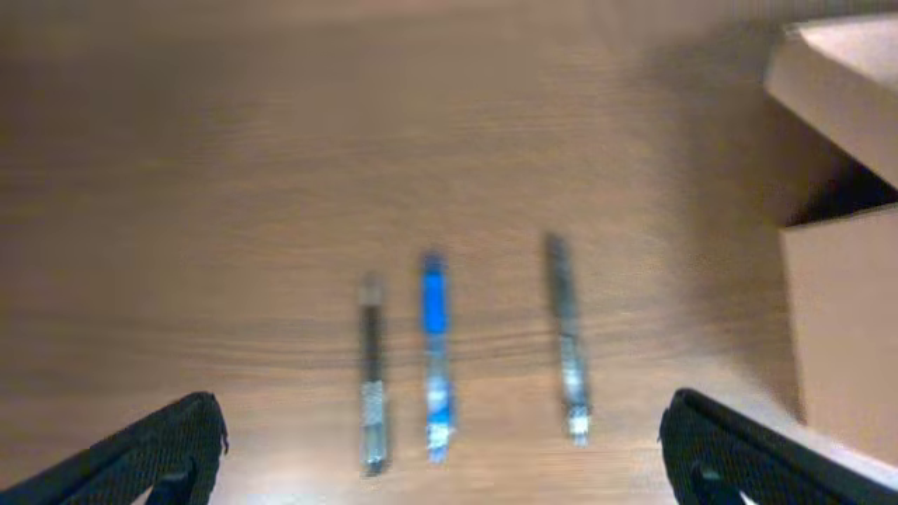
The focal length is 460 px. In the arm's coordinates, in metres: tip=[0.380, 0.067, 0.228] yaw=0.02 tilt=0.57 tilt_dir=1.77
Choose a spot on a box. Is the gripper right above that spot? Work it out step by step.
Box: pixel (846, 243)
Where the gripper would land: (485, 336)
Offset right in the picture ≈ 0.201 m
Offset up in the picture ≈ 0.059 m
Picture right, in the arm's axes = (cos(yaw), sin(yaw)) = (cos(0.02), sin(0.02)) = (1.000, 0.020)
Picture up, in the arm's axes = (-sin(yaw), cos(yaw)) = (-0.020, 1.000)
Move = offset right × picture right + offset up × picture up = 0.201 × (1.000, 0.020) + 0.059 × (-0.020, 1.000) = (0.200, 0.063) m
Goal = tip + move = (0.380, 0.067) + (0.200, 0.063) = (0.580, 0.130) m
Length of the move = √(0.200² + 0.063²) = 0.210 m
Lined up (within 0.02 m)? 0.210 ≥ 0.02, so no
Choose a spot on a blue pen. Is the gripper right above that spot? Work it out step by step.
Blue pen: pixel (435, 286)
Where the gripper would land: (485, 336)
Offset right in the picture ≈ -0.036 m
Offset up in the picture ≈ 0.035 m
Picture right, in the arm's axes = (cos(yaw), sin(yaw)) = (cos(0.02), sin(0.02)) = (1.000, 0.020)
Picture up, in the arm's axes = (-sin(yaw), cos(yaw)) = (-0.020, 1.000)
Move = offset right × picture right + offset up × picture up = -0.036 × (1.000, 0.020) + 0.035 × (-0.020, 1.000) = (-0.037, 0.034) m
Goal = tip + move = (0.380, 0.067) + (-0.037, 0.034) = (0.343, 0.101) m
Length of the move = √((-0.037)² + 0.034²) = 0.050 m
Lined up (within 0.02 m)? 0.050 ≥ 0.02, so no
